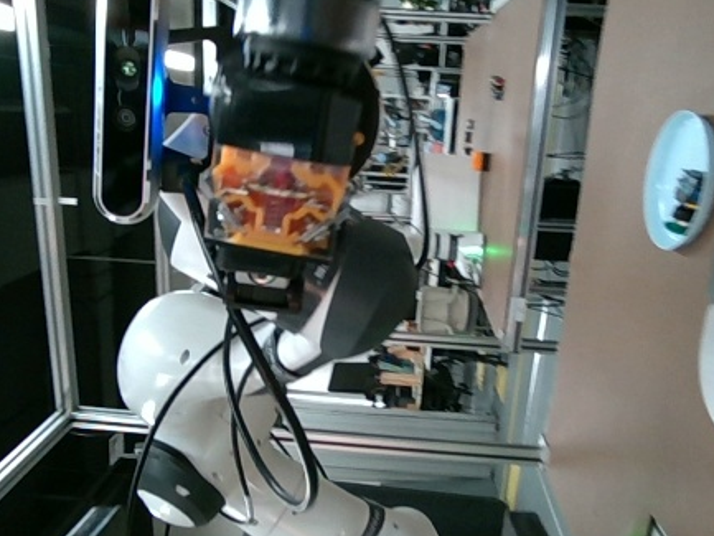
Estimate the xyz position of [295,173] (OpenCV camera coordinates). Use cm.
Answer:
(-2.3, -3.6, 24.7)

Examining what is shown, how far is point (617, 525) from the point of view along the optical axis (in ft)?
3.267

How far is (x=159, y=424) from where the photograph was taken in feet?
1.844

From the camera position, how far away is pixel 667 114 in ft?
3.097

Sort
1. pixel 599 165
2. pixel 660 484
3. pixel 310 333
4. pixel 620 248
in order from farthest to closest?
1. pixel 599 165
2. pixel 620 248
3. pixel 660 484
4. pixel 310 333

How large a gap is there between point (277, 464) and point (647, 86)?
822 mm

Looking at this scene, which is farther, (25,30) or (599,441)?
(25,30)

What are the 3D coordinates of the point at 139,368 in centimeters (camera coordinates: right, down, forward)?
(-19.5, 9.0, 57.0)

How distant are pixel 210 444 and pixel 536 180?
5.472 ft

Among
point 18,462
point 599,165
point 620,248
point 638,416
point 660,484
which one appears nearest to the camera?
point 660,484

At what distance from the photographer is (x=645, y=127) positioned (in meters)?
1.020

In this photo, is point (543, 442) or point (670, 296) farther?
point (543, 442)

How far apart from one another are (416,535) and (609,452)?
0.437 meters

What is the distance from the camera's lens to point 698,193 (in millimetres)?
795

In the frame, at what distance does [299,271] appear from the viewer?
0.924ft

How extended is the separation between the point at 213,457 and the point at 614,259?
0.814 metres

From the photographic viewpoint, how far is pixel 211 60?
0.307m

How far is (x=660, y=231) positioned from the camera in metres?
0.899

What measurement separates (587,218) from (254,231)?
3.792ft

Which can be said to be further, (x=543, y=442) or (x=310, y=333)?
(x=543, y=442)

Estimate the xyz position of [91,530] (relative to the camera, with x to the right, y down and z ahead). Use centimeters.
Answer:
(-5.7, 5.6, 13.4)

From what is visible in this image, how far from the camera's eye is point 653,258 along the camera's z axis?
946 millimetres
